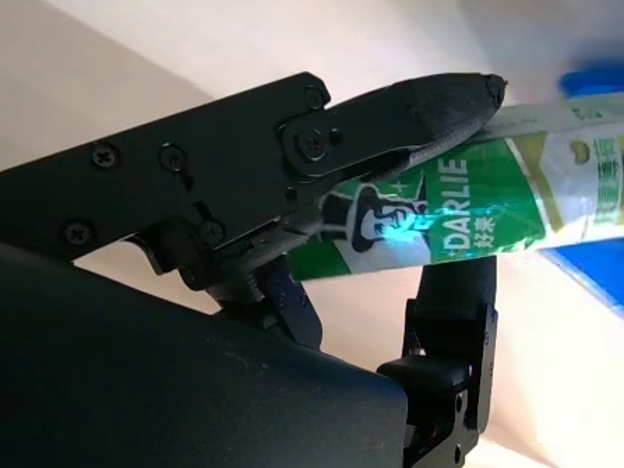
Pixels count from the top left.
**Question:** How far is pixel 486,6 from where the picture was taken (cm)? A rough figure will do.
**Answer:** About 22 cm

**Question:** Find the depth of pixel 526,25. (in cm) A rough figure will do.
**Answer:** About 21 cm

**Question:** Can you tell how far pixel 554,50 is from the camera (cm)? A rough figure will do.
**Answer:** About 22 cm

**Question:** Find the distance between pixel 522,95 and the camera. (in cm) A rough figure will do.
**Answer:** About 26 cm

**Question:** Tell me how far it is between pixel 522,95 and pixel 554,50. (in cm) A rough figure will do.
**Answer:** About 5 cm

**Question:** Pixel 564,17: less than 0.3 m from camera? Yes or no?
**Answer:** Yes

